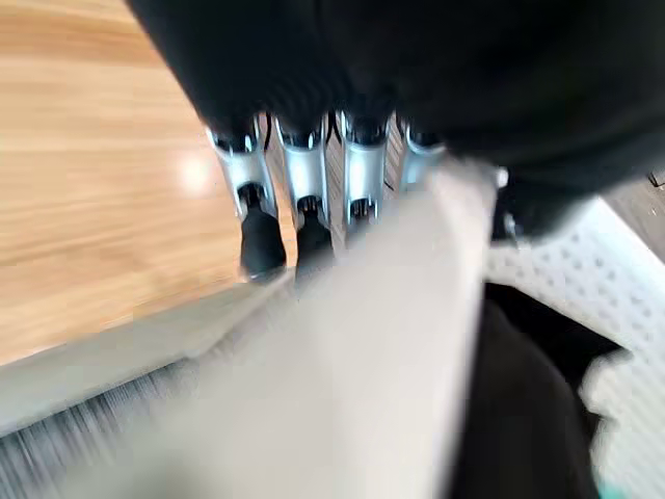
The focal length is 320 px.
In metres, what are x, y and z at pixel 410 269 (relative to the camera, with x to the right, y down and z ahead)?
(0.015, 0.000, 0.069)

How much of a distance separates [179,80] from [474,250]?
0.082 m

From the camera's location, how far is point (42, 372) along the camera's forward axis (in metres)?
0.141

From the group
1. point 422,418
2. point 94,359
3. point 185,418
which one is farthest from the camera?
point 94,359

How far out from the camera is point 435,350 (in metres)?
0.068

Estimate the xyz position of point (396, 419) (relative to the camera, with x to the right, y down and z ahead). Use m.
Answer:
(0.011, 0.029, 0.063)

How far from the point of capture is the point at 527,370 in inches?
5.45

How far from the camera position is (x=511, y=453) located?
12.1 cm

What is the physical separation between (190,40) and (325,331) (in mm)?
60

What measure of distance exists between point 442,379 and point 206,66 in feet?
0.258

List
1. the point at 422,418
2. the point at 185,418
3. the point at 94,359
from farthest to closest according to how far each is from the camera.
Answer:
the point at 94,359
the point at 422,418
the point at 185,418

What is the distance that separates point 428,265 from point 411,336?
0.016 m

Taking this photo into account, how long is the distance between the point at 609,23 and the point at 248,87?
0.192 ft

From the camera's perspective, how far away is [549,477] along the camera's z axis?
120mm

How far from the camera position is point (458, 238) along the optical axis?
75 millimetres

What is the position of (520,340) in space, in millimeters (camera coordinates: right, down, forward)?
(82, 33, 151)

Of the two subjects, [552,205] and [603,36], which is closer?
[603,36]

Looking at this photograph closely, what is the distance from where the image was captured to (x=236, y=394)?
1.80 inches

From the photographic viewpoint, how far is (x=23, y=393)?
10.9 centimetres

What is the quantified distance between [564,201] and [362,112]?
4.8cm

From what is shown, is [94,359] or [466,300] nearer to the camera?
[466,300]

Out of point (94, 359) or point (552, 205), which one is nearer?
point (552, 205)

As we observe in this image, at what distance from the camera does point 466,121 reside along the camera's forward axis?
54 mm
